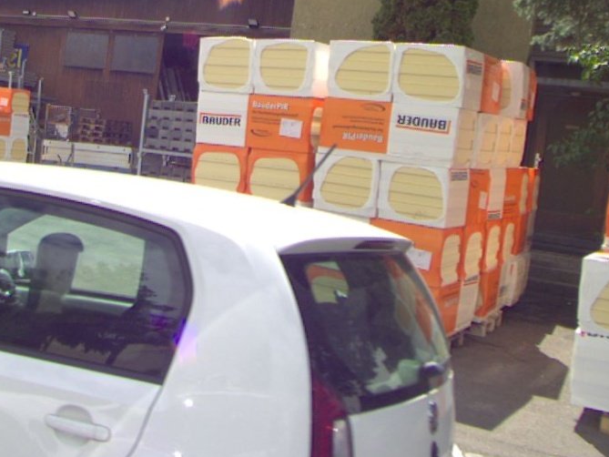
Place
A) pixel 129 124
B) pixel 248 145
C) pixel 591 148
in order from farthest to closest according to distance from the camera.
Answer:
pixel 129 124 > pixel 591 148 > pixel 248 145

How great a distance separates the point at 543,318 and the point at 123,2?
1617 cm

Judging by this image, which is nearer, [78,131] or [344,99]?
[344,99]

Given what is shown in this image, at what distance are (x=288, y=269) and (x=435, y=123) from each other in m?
5.58

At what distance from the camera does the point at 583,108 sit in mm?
14573

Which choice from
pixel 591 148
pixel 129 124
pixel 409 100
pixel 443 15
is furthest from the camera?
pixel 129 124

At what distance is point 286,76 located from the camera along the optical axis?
8.15 metres

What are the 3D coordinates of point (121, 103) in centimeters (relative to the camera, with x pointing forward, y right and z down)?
(2320, -485, -319)

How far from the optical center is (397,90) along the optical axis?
25.4 feet

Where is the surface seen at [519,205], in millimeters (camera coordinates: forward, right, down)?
(9566, 2132, -245)

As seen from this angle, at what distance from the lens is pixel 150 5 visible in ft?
75.4

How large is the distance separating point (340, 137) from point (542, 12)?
190 cm

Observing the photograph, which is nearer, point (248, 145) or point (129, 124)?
point (248, 145)

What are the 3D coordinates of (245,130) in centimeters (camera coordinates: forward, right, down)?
(838, -57, -89)

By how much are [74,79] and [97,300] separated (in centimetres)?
2113

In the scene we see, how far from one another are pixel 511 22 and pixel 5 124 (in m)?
9.64

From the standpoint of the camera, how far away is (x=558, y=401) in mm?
7172

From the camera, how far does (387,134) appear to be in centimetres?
782

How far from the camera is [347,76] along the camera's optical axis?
26.1 ft

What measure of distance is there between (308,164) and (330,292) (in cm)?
587

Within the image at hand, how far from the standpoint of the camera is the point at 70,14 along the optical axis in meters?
23.6

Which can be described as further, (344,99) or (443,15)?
(443,15)

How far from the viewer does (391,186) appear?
310 inches
